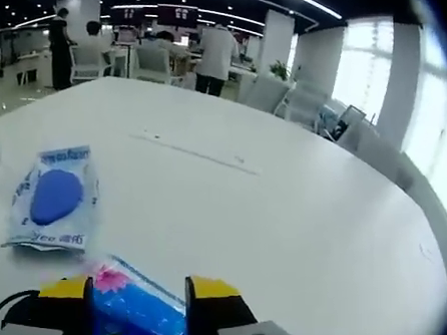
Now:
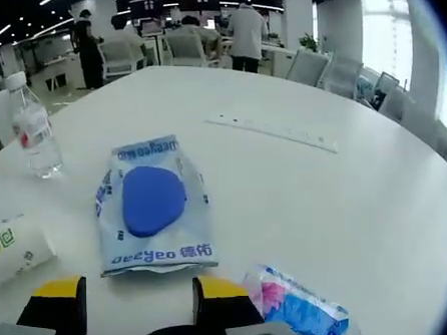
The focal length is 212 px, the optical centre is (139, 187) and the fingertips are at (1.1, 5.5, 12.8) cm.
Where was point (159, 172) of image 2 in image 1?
[67, 175]
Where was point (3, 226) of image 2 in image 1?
out of view
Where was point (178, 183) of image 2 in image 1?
[79, 185]
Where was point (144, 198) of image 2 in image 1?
[50, 194]
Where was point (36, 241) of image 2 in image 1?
out of view
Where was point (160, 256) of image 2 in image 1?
[43, 238]
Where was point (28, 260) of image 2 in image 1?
out of view
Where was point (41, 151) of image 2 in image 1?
out of view
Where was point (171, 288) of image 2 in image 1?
[49, 263]
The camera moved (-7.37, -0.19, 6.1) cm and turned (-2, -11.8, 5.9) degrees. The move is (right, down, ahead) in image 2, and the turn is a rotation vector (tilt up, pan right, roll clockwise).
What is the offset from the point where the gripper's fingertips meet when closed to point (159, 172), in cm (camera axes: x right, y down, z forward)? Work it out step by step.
Same point in image 1: (67, 175)
Lens distortion: too large to triangulate
Depth ≈ 27.8 cm
Right of the camera = (x - centre x) * depth / focal length = (159 - 139) * 27.8 / 212 = 2.6 cm
Down from the camera = (y - centre y) * depth / focal length = (172 - 187) * 27.8 / 212 = -2.0 cm
Offset = (right, down, depth) - fingertips = (2.6, -2.0, 27.8) - (1.1, 5.5, 12.8) = (1.5, -7.5, 15.0) cm
Between the fingers? no
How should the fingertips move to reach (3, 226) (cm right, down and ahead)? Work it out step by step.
Same point in image 1: out of view, so can't triangulate
Depth ≈ 18.0 cm
Right of the camera ≈ -13.7 cm
Down from the camera ≈ 3.9 cm
Offset = (right, down, depth) - fingertips = (-13.7, 3.9, 18.0) - (1.1, 5.5, 12.8) = (-14.8, -1.6, 5.2) cm
Between the fingers? no
